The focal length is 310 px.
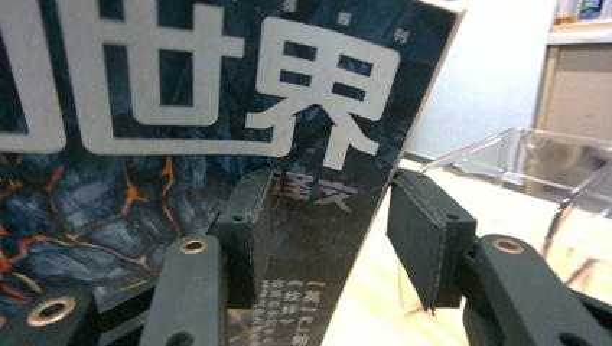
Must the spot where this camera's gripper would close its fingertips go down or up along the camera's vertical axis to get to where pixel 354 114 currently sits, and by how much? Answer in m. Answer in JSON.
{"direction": "up", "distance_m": 0.023}

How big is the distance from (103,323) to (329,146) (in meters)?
0.07

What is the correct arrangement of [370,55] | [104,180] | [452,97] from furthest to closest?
[452,97] > [104,180] > [370,55]

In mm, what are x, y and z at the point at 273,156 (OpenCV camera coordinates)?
(-10, -5, 94)

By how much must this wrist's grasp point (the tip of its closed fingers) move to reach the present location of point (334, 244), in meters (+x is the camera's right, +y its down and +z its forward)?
(0.002, 0.020, 0.002)

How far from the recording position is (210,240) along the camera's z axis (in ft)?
0.23

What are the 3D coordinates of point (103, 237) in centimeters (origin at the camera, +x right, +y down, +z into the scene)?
(-7.6, 2.4, 11.7)

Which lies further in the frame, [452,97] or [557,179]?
[452,97]

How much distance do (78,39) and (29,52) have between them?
0.044ft

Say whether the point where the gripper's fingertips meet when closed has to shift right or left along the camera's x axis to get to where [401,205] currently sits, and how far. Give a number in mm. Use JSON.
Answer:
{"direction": "right", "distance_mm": 20}

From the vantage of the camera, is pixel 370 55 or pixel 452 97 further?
pixel 452 97

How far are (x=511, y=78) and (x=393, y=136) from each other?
1.53m

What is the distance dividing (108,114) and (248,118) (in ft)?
0.14

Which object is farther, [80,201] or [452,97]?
[452,97]

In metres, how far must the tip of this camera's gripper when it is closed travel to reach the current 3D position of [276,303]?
0.06

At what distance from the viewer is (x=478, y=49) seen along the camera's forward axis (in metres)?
1.38

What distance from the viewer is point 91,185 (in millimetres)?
107

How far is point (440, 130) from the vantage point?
1649 mm

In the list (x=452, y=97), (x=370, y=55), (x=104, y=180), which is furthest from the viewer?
(x=452, y=97)

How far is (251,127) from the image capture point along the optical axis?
0.358 ft

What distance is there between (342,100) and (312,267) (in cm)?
6.6

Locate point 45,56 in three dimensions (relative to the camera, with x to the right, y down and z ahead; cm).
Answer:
(-7.3, -3.3, 8.8)

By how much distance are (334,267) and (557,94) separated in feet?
4.99

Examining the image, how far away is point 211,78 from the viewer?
3.91 inches

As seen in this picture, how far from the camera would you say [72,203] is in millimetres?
109

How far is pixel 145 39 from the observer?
0.09 metres

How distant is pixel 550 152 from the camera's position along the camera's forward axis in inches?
10.40
